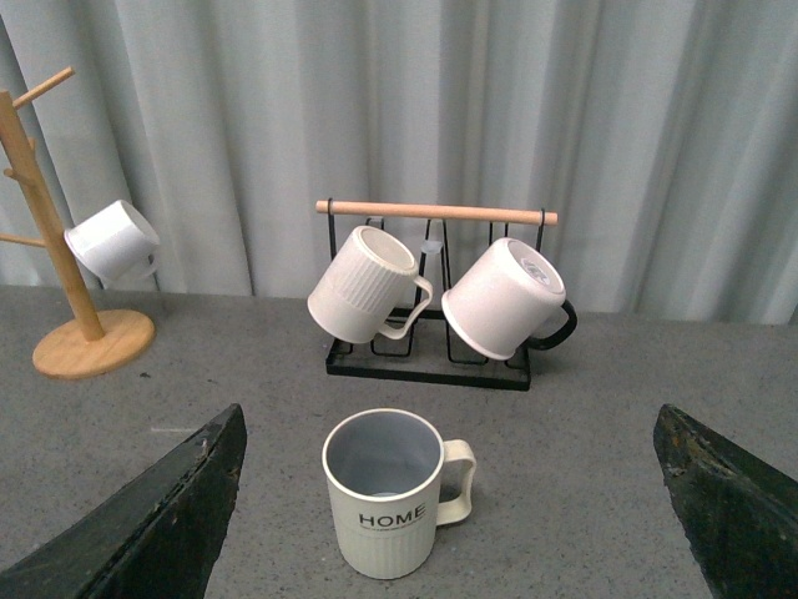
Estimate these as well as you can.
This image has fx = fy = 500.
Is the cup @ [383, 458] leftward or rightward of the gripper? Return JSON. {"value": "left"}
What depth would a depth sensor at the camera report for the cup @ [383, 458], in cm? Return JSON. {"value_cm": 39.8}
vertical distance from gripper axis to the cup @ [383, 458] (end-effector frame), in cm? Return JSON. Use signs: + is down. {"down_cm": 23.6}
